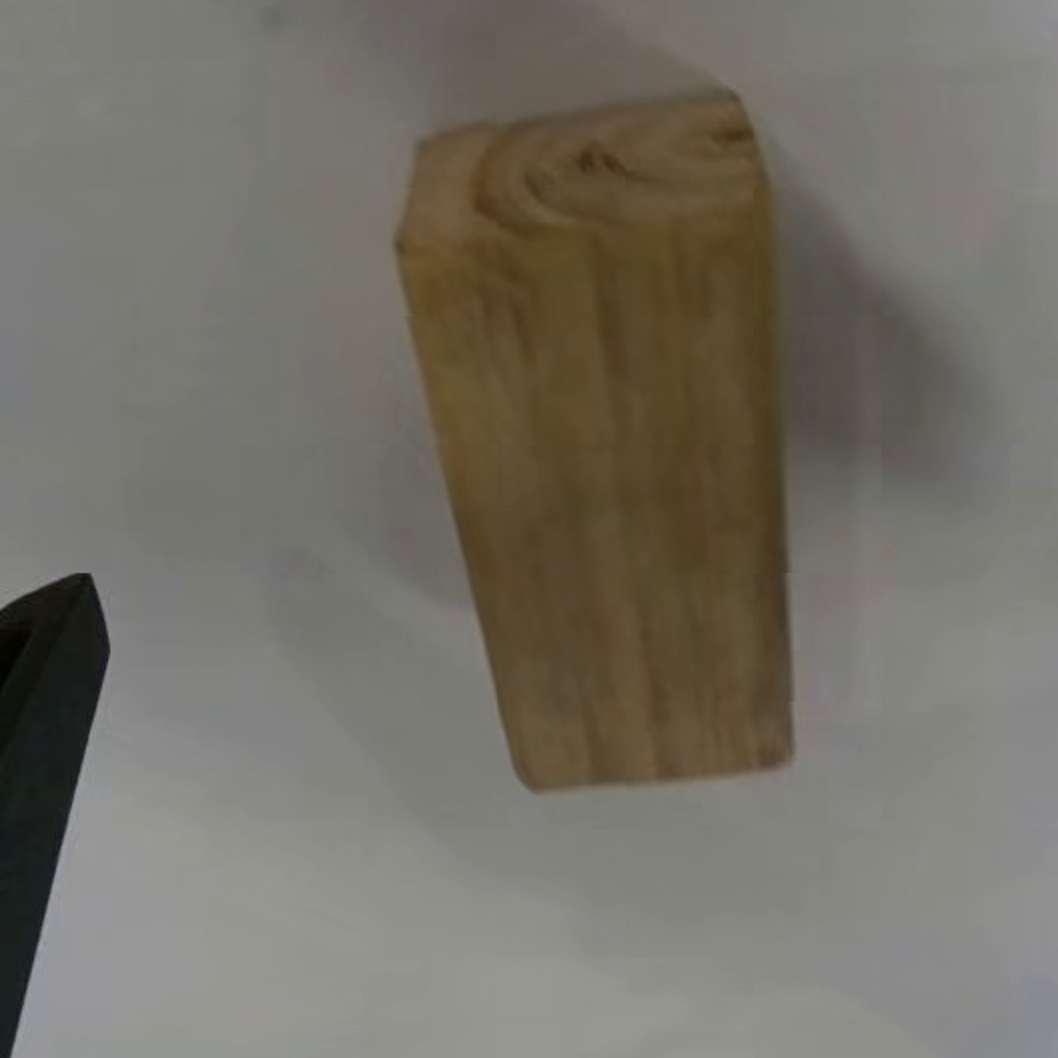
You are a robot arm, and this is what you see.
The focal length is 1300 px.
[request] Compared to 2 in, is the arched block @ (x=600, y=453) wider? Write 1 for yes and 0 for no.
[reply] 0
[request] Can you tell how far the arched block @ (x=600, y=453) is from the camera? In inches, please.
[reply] 4.3 in from the camera.
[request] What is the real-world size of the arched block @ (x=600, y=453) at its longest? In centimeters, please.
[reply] Somewhere around 6.4 cm.
